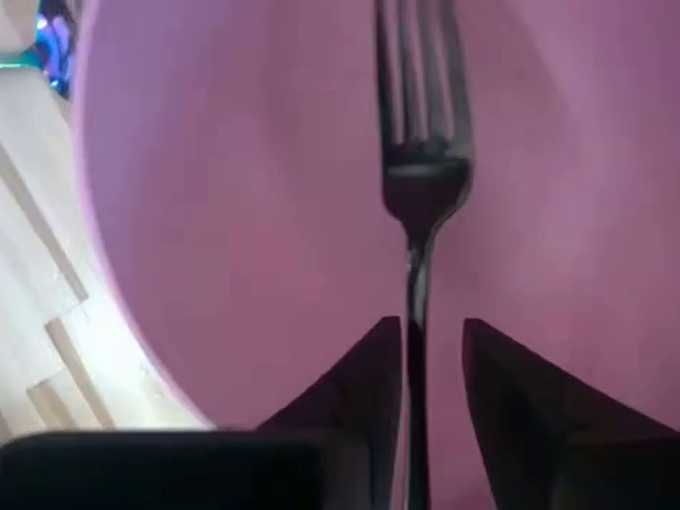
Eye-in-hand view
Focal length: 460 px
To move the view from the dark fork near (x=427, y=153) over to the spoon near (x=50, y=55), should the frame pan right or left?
left

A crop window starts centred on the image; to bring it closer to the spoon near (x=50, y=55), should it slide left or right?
left

